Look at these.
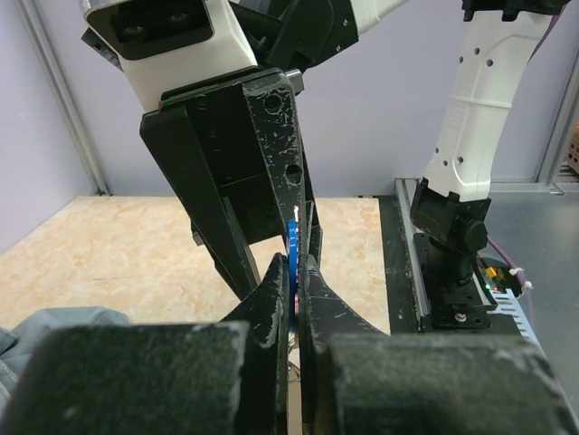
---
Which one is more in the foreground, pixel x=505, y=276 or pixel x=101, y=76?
pixel x=505, y=276
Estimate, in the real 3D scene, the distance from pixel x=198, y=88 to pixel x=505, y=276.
approx. 20.2 in
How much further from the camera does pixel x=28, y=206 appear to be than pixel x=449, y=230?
approx. 11.9 in
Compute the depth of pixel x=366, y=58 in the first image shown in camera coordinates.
approx. 26.0 in
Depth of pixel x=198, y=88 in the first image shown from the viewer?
approx. 6.5 in
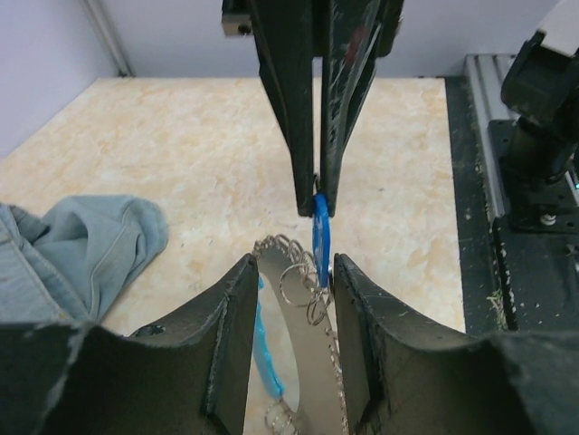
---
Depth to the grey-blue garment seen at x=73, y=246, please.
approx. 15.4 in
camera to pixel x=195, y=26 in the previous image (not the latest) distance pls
approx. 5.7 in
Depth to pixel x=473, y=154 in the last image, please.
approx. 19.1 in
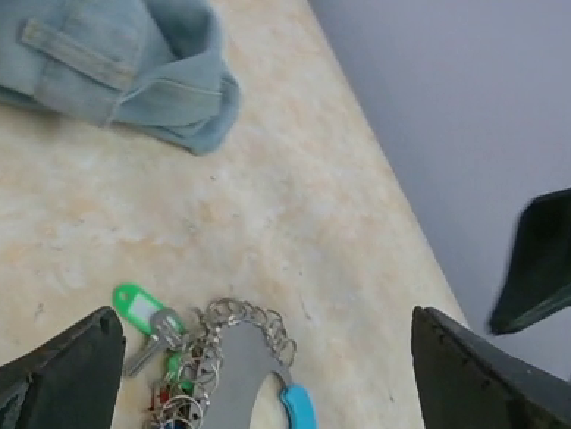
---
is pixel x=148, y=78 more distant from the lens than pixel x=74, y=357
yes
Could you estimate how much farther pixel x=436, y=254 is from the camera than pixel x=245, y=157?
approx. 13.2 in
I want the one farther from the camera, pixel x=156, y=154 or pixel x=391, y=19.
pixel x=391, y=19
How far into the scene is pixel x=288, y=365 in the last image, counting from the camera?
approx. 15.9 in
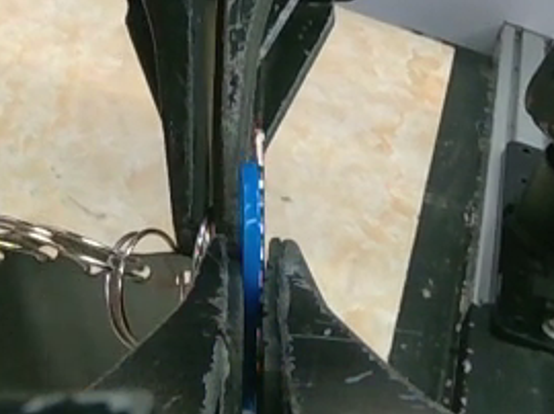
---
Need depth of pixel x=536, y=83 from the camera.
approx. 18.4 in
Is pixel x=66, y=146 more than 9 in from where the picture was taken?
yes
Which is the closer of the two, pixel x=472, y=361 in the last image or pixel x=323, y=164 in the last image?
pixel x=472, y=361 in the last image
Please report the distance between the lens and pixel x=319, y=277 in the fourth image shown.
approx. 18.5 in
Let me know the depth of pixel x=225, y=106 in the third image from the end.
approx. 24.5 in
